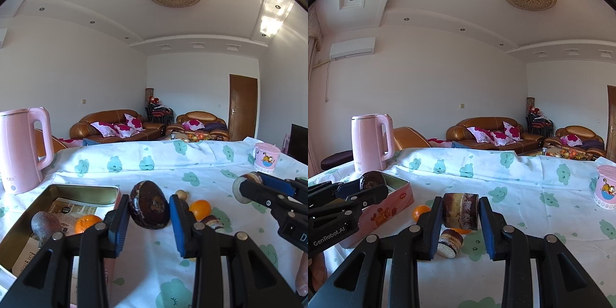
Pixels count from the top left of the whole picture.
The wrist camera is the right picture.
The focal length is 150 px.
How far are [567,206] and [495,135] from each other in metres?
2.413

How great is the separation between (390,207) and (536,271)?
261 mm

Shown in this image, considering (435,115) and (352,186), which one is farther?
(435,115)

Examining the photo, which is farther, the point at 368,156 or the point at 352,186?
the point at 368,156

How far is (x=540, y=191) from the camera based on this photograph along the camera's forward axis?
316mm

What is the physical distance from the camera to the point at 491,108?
3.272 metres

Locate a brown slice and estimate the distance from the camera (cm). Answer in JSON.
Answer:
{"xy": [460, 210], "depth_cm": 10.6}

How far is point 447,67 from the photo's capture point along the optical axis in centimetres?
249.3

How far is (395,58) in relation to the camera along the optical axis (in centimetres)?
190.9

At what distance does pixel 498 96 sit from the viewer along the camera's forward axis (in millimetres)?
3341

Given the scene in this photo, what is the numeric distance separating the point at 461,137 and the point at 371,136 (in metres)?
2.062

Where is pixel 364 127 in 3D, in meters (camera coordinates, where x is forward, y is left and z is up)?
(0.419, 0.340, 0.099)

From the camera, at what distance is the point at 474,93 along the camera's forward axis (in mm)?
2942

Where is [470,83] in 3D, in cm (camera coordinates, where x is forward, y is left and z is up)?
(283.9, -17.6, 151.4)

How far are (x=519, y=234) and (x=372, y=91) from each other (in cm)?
252.3

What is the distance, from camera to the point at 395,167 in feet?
1.629

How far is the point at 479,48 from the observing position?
2.792 m

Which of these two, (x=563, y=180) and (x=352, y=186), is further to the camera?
(x=563, y=180)
